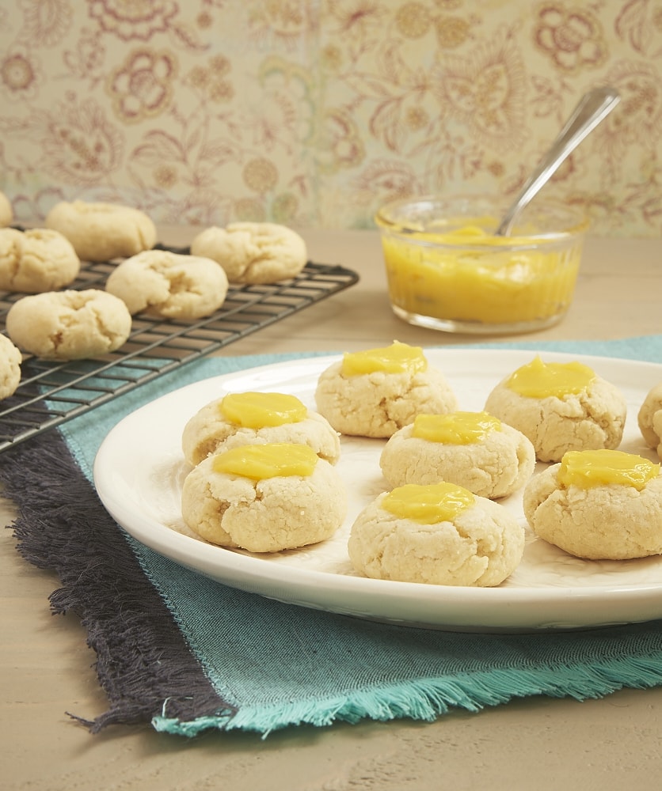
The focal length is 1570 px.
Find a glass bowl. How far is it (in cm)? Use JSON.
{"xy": [481, 263], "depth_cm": 73.3}
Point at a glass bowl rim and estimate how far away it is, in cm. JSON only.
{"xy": [480, 198], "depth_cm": 81.8}
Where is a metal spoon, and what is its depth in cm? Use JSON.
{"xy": [562, 147], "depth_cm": 77.2}
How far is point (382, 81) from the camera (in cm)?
91.7
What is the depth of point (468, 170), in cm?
93.4
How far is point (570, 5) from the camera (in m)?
0.880
